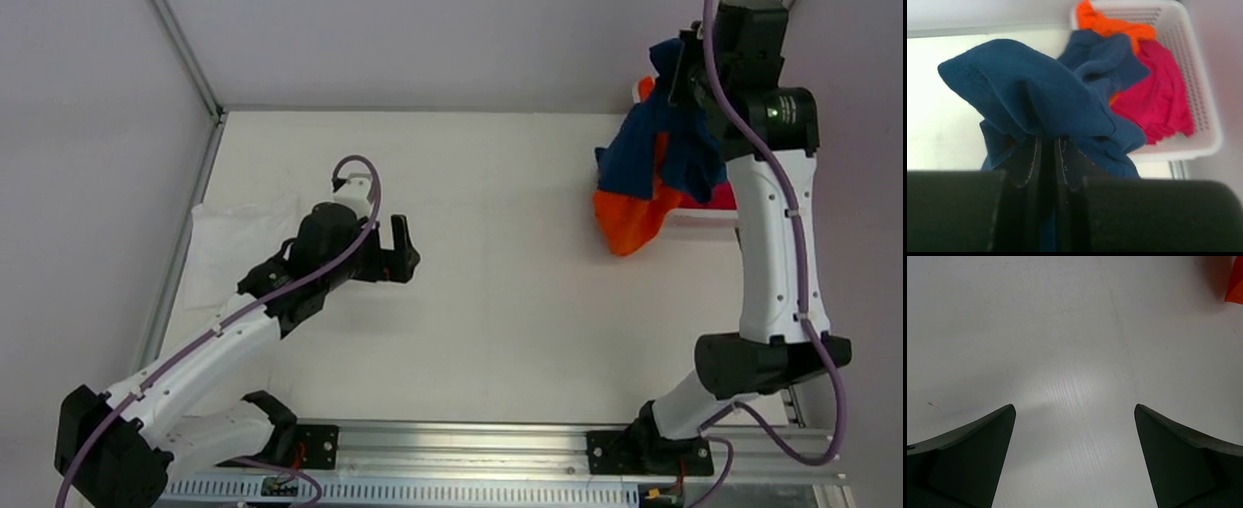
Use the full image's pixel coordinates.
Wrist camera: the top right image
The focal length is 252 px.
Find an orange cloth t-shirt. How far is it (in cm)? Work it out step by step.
Location: (1113, 26)
Opposite edges: (1076, 12), (1144, 40)
Size in the image = sqrt((1144 - 1076)^2 + (40 - 12)^2) = 74 px
Physical size: about 17.0 cm
Depth = focal length * physical size / size in the image = 252 * 17.0 / 74 = 57.9 cm
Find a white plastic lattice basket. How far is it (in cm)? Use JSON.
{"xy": [1203, 104], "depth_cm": 51.6}
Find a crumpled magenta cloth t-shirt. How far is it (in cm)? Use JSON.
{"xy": [1158, 98], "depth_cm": 53.4}
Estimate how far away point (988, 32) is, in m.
0.673
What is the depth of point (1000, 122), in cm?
13.1
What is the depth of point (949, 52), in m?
0.648
